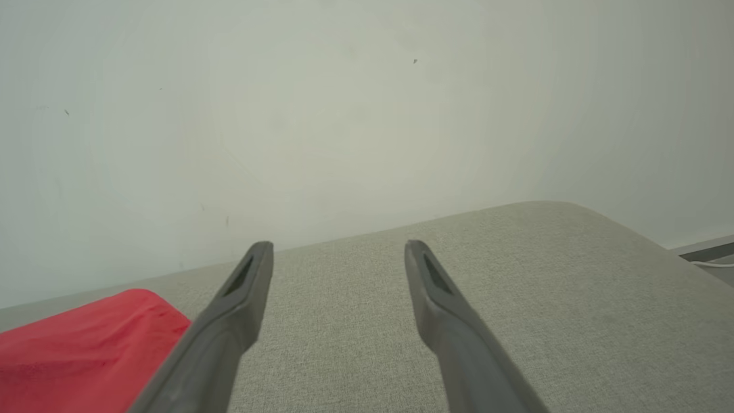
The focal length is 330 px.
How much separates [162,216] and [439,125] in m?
0.503

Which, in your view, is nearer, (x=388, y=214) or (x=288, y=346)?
(x=288, y=346)

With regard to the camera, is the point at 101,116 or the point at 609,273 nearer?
the point at 609,273

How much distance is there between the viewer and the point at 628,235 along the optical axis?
0.373 metres

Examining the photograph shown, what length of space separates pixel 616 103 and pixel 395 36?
398mm

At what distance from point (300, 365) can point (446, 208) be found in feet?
1.434

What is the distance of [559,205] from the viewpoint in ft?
1.568

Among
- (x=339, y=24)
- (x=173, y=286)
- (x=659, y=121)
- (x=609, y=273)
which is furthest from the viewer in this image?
(x=659, y=121)

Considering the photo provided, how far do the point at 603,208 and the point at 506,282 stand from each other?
1.607 ft

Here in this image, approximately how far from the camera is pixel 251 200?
57.3 cm

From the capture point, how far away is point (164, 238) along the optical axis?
1.910 ft

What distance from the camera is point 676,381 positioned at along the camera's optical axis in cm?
20.6

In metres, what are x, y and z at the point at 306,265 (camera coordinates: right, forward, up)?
(-0.072, 0.388, -0.070)

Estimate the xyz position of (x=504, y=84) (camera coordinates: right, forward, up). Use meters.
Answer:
(0.219, 0.546, 0.195)

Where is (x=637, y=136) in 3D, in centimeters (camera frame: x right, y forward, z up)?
(48.3, 61.0, 12.5)

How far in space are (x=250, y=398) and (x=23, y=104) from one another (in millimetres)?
586

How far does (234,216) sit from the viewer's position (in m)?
0.582

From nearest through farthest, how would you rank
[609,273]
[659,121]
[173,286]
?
[609,273]
[173,286]
[659,121]

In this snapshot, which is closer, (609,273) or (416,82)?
(609,273)

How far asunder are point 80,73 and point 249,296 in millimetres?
592

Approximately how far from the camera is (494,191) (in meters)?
0.620

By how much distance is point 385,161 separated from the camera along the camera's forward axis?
0.573 m

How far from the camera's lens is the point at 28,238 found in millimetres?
548
